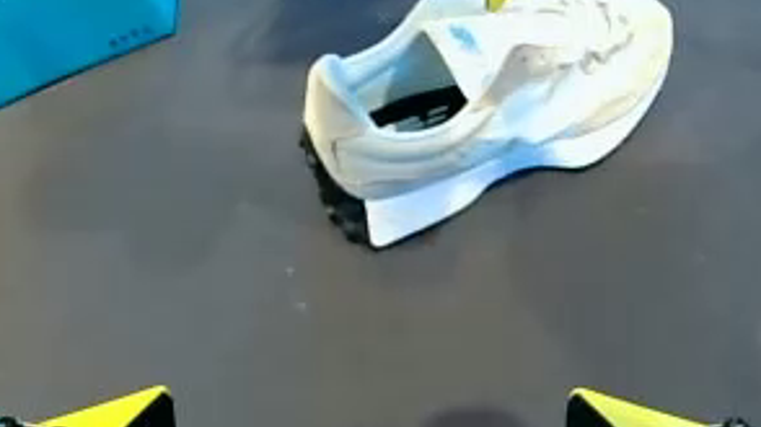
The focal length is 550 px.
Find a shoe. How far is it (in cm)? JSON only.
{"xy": [477, 125], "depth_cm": 29.5}
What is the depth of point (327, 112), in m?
0.296
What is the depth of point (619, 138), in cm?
35.3
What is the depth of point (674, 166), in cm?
35.0
